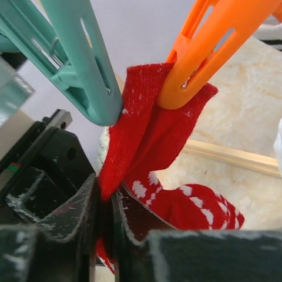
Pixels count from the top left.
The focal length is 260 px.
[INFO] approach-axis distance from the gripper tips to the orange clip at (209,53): 1.5 cm
